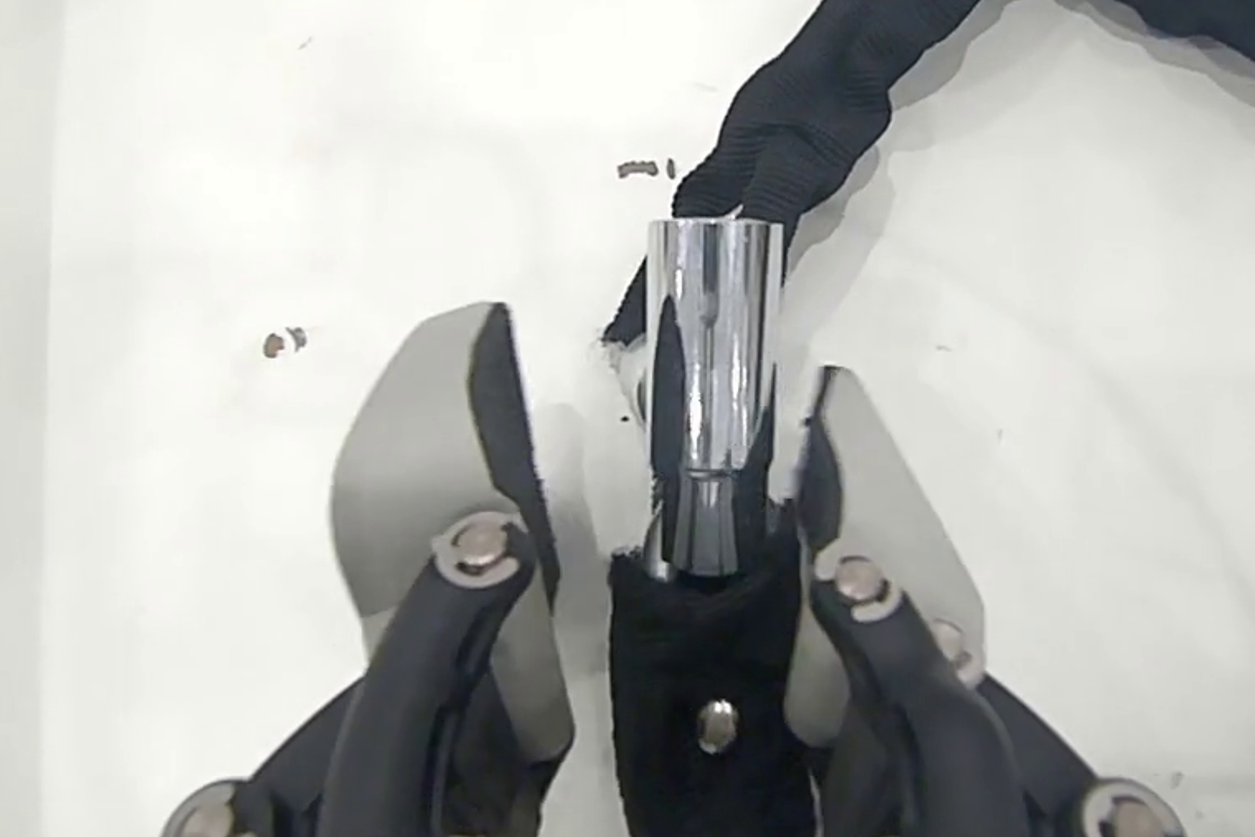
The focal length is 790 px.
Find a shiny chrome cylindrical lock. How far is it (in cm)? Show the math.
Location: (712, 273)
Endpoints: (706, 576), (715, 218)
Apparent span = sqrt((715 - 706)^2 + (576 - 218)^2) = 358 px
Actual span: about 5.0 cm
Distance = focal length * actual span / apparent span = 790 * 5.0 / 358 = 11.0 cm
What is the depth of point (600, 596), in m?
0.133
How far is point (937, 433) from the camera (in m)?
0.134
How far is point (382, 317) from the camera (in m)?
0.155
